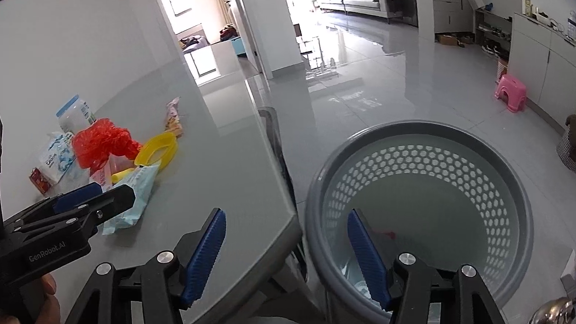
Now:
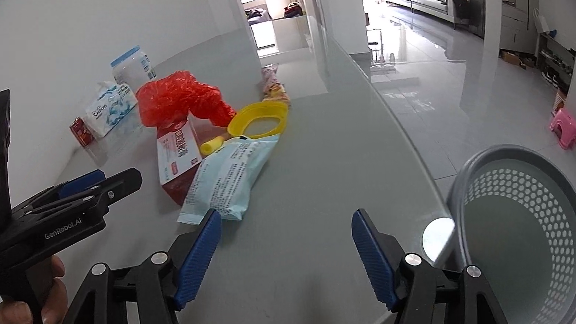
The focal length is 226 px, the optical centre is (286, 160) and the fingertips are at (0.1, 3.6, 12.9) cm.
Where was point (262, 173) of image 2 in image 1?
[154, 191]
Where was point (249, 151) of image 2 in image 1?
[137, 175]
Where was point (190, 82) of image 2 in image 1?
[108, 128]
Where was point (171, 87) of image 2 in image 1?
[94, 133]
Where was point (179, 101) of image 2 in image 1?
[101, 145]
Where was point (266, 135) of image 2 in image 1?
[155, 162]
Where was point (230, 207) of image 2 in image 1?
[125, 217]
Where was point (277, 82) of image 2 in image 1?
[173, 115]
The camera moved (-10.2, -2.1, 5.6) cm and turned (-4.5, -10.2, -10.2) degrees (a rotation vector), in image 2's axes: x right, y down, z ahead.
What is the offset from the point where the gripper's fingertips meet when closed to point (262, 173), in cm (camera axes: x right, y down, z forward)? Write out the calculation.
Match in image 1: (154, 191)
Lens distortion: too large to triangulate
Depth ≈ 23.3 cm
Right of the camera = (x - centre x) × depth / focal length = (262 - 286) × 23.3 / 226 = -2.5 cm
Down from the camera = (y - centre y) × depth / focal length = (173 - 160) × 23.3 / 226 = 1.3 cm
From the fingertips = (right, down, depth) - fingertips = (-2.5, 1.3, 23.3) - (0.1, 3.6, 12.9) = (-2.6, -2.3, 10.4) cm
Is that point where the fingertips would close? no
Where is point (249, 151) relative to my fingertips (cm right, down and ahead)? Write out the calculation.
Match in image 1: (137, 175)
Lens distortion: too large to triangulate
Depth ≈ 20.4 cm
Right of the camera = (x - centre x) × depth / focal length = (249 - 286) × 20.4 / 226 = -3.3 cm
Down from the camera = (y - centre y) × depth / focal length = (151 - 160) × 20.4 / 226 = -0.8 cm
From the fingertips = (right, down, depth) - fingertips = (-3.3, -0.8, 20.4) - (0.1, 3.6, 12.9) = (-3.4, -4.4, 7.5) cm
Is that point where the fingertips would close? no
